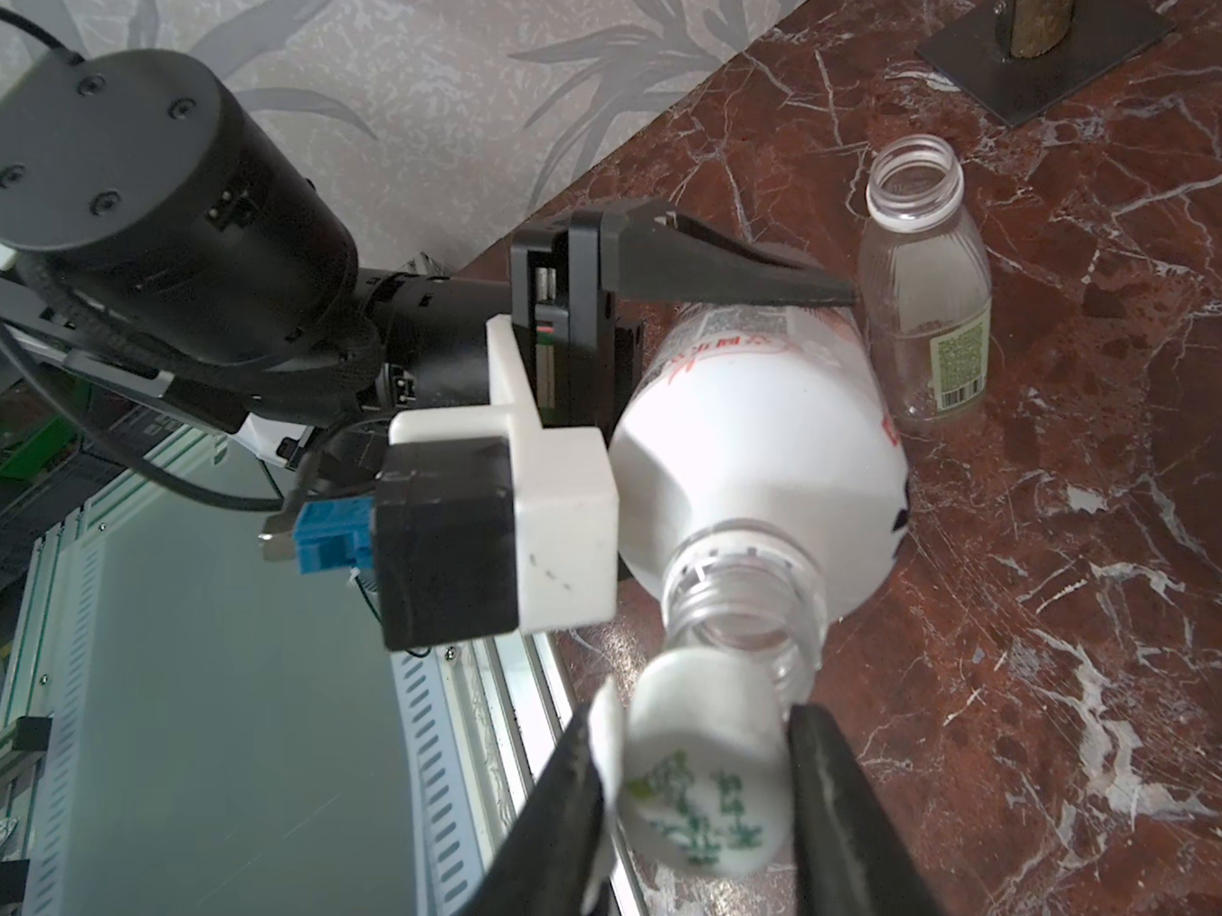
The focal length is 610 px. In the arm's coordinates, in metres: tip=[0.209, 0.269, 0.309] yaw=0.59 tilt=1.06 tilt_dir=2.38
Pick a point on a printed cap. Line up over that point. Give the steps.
Printed cap: pixel (696, 736)
Going straight down, the gripper lands at: (701, 728)
Error right in the image ≈ 0.005 m
Error up in the image ≈ -0.002 m
Image right, in the arm's axes = (cos(yaw), sin(yaw)) = (cos(0.59), sin(0.59)) = (0.831, 0.556)
Image up, in the arm's axes = (-sin(yaw), cos(yaw)) = (-0.556, 0.831)
Move = error right * image right + error up * image up = 0.005 * (0.831, 0.556) + (-0.002) * (-0.556, 0.831) = (0.005, 0.001) m
New position = tip + move = (0.209, 0.269) + (0.005, 0.001) = (0.214, 0.270) m
Distance to move = sqrt(0.005^2 + 0.001^2) = 0.005 m
Lined up before moving (within 0.02 m)? 0.005 < 0.02, so yes
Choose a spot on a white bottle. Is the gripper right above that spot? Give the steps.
White bottle: pixel (761, 445)
Going straight down, the gripper lands at: (701, 728)
Error right in the image ≈ 0.009 m
Error up in the image ≈ 0.051 m
Image right, in the arm's axes = (cos(yaw), sin(yaw)) = (cos(0.59), sin(0.59)) = (0.831, 0.556)
Image up, in the arm's axes = (-sin(yaw), cos(yaw)) = (-0.556, 0.831)
Move = error right * image right + error up * image up = 0.009 * (0.831, 0.556) + 0.051 * (-0.556, 0.831) = (-0.021, 0.047) m
New position = tip + move = (0.209, 0.269) + (-0.021, 0.047) = (0.188, 0.316) m
Distance to move = sqrt((-0.021)^2 + 0.047^2) = 0.051 m
Lined up (within 0.02 m)? 0.051 >= 0.02, so no
